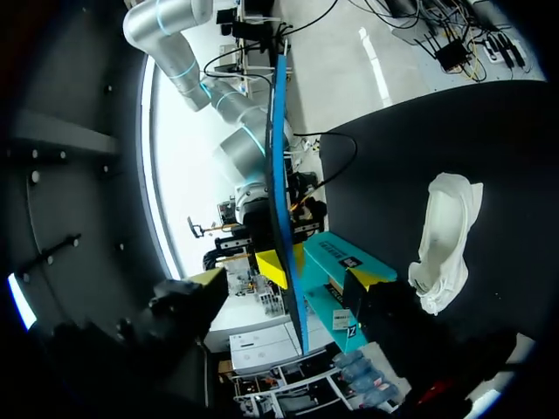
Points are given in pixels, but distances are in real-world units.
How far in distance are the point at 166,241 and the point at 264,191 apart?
3.120 m

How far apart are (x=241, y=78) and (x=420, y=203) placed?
3.170 m

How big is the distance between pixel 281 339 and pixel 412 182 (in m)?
3.306

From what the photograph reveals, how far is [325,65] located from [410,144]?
1.922m

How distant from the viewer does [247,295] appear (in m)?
3.366

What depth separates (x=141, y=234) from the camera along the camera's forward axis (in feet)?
7.728

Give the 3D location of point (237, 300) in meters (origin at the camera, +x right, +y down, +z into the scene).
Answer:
(-0.997, 1.993, 3.302)

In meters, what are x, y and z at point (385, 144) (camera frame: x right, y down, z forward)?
(0.241, -0.143, 0.382)

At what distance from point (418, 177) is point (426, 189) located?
0.031 m

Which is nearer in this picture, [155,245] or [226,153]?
[226,153]

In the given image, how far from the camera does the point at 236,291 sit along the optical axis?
331.7cm

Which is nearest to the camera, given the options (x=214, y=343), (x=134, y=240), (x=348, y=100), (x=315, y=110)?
(x=348, y=100)

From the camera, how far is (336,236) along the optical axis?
2.283 feet

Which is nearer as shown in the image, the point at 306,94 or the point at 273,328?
the point at 306,94

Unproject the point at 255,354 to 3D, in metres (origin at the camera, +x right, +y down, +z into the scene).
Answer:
(-0.499, 2.491, 2.231)

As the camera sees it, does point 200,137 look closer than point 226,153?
No

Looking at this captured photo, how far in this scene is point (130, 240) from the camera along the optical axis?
2.246 m

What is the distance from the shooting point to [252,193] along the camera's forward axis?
0.319 m

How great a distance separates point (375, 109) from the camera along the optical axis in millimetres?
1198

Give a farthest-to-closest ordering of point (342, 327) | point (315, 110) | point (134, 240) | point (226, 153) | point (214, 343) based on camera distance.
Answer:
1. point (214, 343)
2. point (134, 240)
3. point (315, 110)
4. point (342, 327)
5. point (226, 153)

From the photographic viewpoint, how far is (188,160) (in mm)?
2713

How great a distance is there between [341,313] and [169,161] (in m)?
3.196

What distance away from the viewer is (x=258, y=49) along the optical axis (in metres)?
2.251
